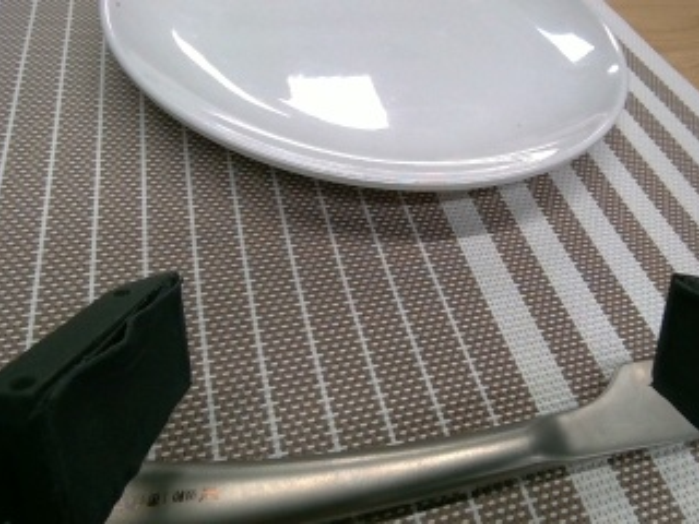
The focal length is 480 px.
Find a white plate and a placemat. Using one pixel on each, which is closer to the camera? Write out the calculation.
White plate: pixel (427, 94), depth ≈ 18.4 cm
Placemat: pixel (407, 315), depth ≈ 12.8 cm
Comparison: 12.8 < 18.4
Answer: placemat
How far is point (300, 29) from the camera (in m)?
0.195
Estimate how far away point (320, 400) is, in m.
0.112
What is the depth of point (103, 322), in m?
0.067
